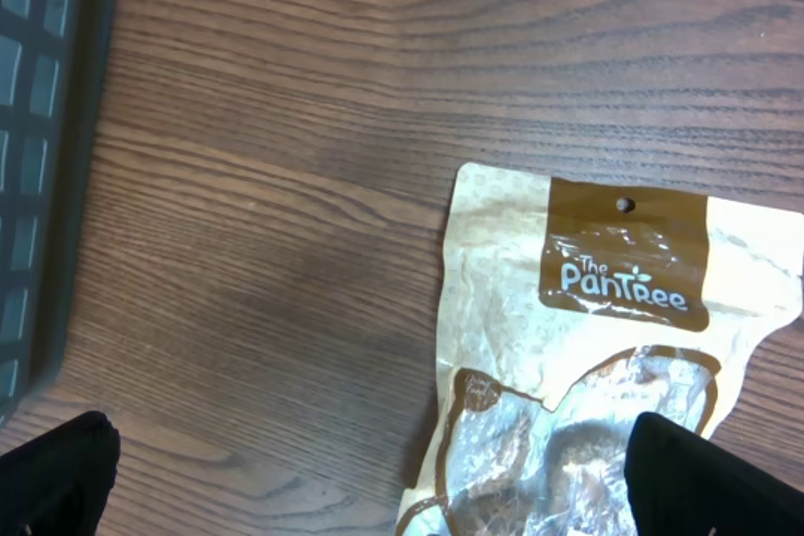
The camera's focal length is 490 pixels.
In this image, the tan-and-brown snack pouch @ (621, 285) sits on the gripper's right.
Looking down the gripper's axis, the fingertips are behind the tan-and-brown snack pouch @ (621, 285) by 11.4 centimetres.
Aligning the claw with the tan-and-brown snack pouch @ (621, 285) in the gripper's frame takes 11.2 centimetres to the right and 2.6 centimetres down.
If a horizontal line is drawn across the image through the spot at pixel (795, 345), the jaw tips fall below it.
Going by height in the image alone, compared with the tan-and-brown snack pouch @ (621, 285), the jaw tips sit lower.
